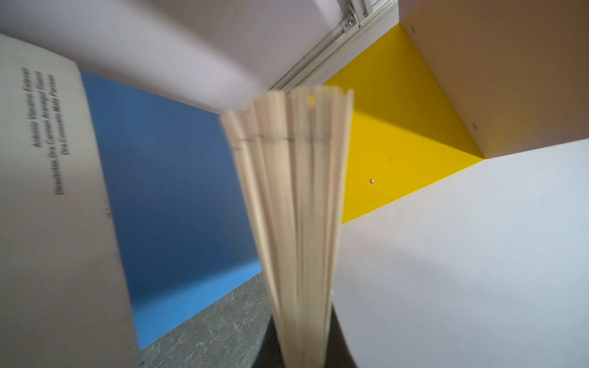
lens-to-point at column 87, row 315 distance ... 84 mm.
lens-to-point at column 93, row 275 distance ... 90 mm.
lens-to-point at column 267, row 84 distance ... 521 mm.
